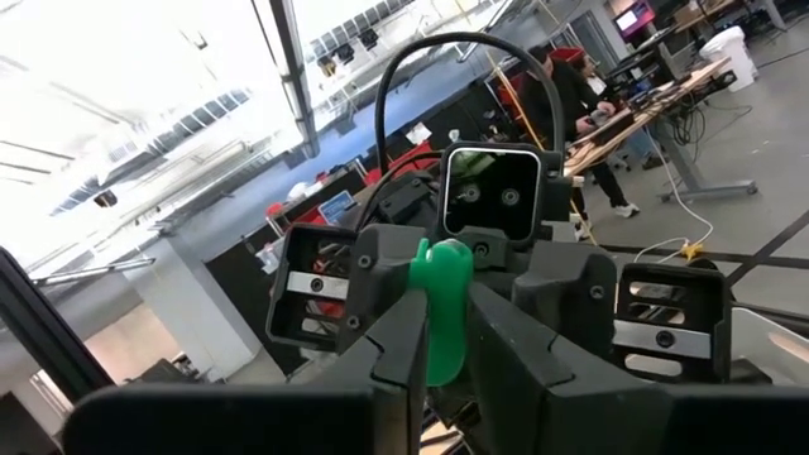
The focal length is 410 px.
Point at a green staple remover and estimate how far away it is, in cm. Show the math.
Location: (443, 266)
Opposite edges: (440, 242), (440, 384)
Size in pixels = 384 - 242 = 142 px
True size ≈ 3.7 cm
Distance from the camera = focal length × true size / size in pixels = 410 × 3.7 / 142 = 10.7 cm
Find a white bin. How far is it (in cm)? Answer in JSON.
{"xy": [726, 44], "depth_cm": 343.0}
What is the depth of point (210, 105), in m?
3.81
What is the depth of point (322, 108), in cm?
438.8
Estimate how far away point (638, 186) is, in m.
3.42
